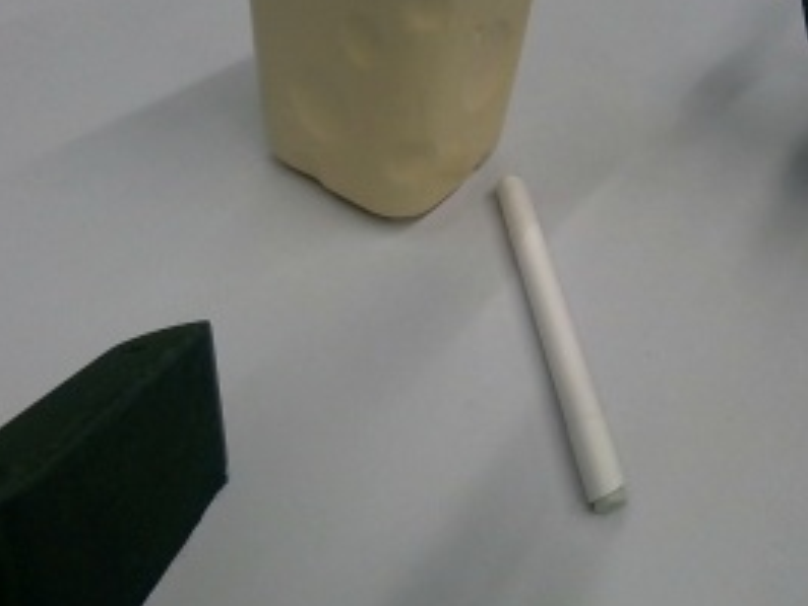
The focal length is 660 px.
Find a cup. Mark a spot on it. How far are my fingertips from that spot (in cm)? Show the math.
Where the fingertips would meet: pixel (541, 345), depth ≈ 11.4 cm
Cup: pixel (394, 59), depth ≈ 20.7 cm
Ahead = object depth − fingertip depth = 20.7 − 11.4 = 9.3 cm
Right of the fingertips ≈ -3.8 cm
Down from the fingertips ≈ -8.4 cm
Distance = √(ahead² + right² + down²) = √(9.3² + (-3.8)² + (-8.4)²) = 13.1 cm
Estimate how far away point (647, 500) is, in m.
0.212
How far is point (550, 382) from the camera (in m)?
0.234
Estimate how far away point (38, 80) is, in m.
0.289
